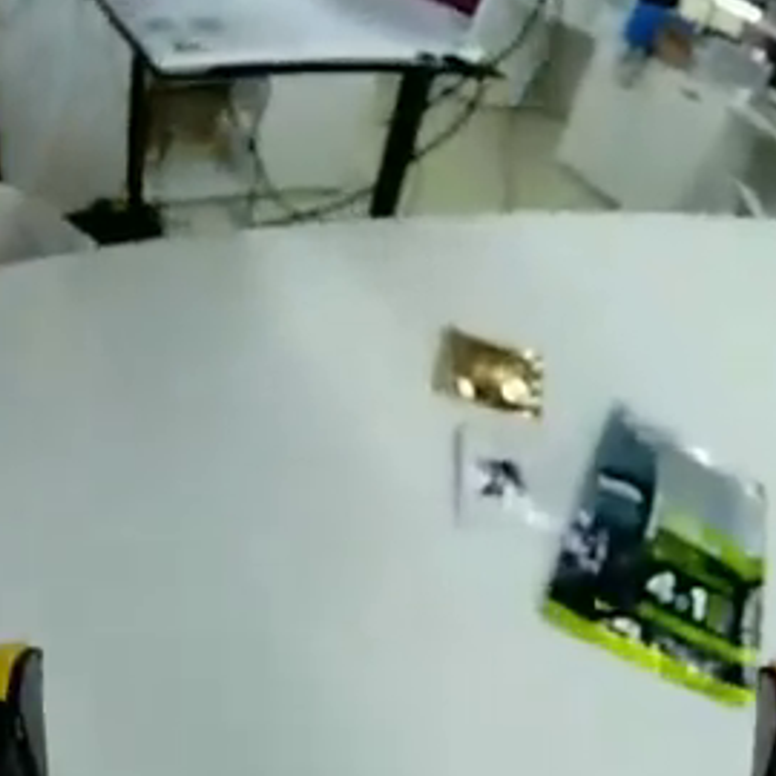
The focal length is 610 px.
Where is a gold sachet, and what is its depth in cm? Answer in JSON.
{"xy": [490, 369], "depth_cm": 34.9}
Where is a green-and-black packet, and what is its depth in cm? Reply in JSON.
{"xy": [659, 559], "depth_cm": 27.2}
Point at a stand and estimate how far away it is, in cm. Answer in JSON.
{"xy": [274, 18], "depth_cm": 39.9}
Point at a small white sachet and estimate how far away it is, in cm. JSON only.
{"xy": [498, 478], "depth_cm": 28.9}
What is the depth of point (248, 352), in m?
0.315
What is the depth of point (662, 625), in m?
0.245
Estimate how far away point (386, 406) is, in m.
0.310
